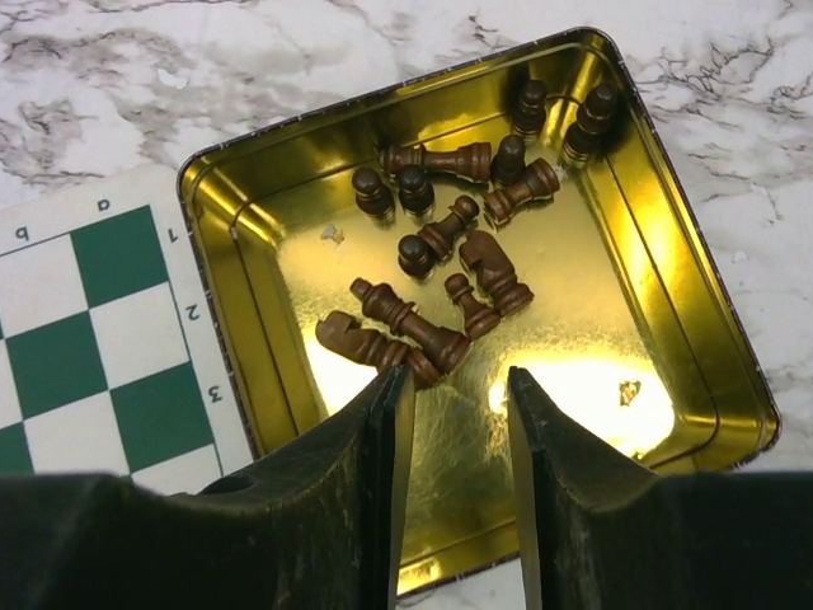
[request] Looking down the gripper's axis, how far ahead of the tips is the gold tin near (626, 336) (centimeters)?
[reply] 6.3 cm
[request] Is it a move to the right to line the TCP up with the gold tin? Yes or no?
[reply] yes
[request] From the fingertips, how far forward (along the gripper axis) is the dark brown pawn near (442, 343) (centimeters)?
[reply] 5.0 cm
[request] Give the lateral move that would center the gripper on the dark brown pawn near (442, 343). Give it in centimeters.
[reply] left: 0.9 cm
